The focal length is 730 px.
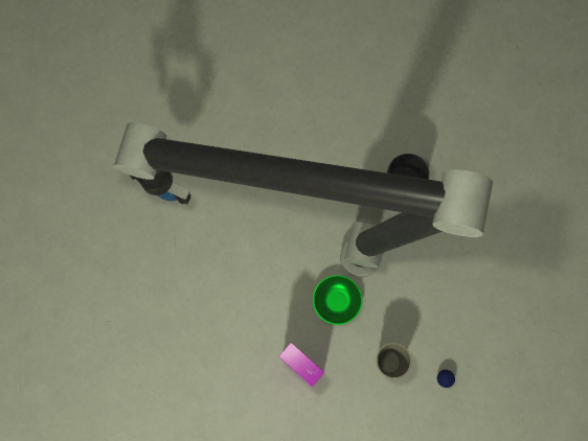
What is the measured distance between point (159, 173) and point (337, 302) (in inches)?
21.41

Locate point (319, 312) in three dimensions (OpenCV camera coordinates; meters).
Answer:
(0.056, 0.203, 1.619)

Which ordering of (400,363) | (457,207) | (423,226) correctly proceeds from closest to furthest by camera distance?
(457,207), (423,226), (400,363)

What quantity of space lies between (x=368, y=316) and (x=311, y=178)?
2.078 ft

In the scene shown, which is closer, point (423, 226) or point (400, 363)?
point (423, 226)

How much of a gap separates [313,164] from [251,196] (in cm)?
62.0

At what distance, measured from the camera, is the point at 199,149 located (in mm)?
1161

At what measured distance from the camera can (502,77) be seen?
68.71 inches

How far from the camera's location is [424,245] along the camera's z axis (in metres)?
1.667

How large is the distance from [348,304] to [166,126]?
60.4 centimetres

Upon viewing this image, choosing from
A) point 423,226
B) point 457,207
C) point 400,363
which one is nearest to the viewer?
point 457,207

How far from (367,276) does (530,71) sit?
25.04 inches

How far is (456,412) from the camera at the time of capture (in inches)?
62.60

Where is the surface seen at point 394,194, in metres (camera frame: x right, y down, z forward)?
(0.143, -0.037, 1.039)

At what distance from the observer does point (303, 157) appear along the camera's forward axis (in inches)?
67.63

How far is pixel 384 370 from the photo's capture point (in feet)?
5.276

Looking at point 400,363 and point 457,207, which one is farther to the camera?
point 400,363

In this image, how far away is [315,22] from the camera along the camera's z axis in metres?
1.789

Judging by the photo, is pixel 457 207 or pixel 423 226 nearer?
pixel 457 207

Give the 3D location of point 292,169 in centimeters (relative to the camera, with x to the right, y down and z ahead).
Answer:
(-0.2, -7.7, 109.8)

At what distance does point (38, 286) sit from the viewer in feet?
5.482

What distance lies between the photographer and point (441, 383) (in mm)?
1574

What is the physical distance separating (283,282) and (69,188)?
555mm
